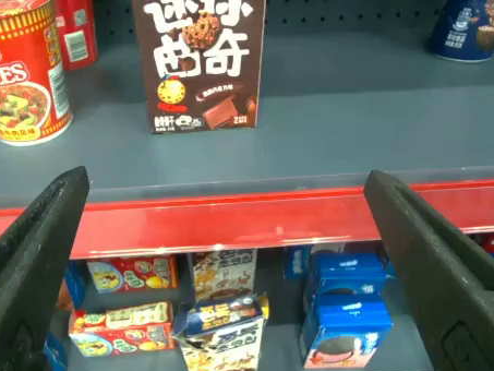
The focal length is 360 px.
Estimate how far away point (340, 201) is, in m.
0.23
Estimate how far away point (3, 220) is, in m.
0.23
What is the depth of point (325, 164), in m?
0.25
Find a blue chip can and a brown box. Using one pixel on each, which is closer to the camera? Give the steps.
Blue chip can: at (471, 27), depth ~ 34.4 cm
Brown box: at (200, 36), depth ~ 23.1 cm
Depths: 23.1 < 34.4
Closer to the camera: brown box
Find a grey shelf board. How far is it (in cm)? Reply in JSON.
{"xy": [374, 105], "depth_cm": 31.1}
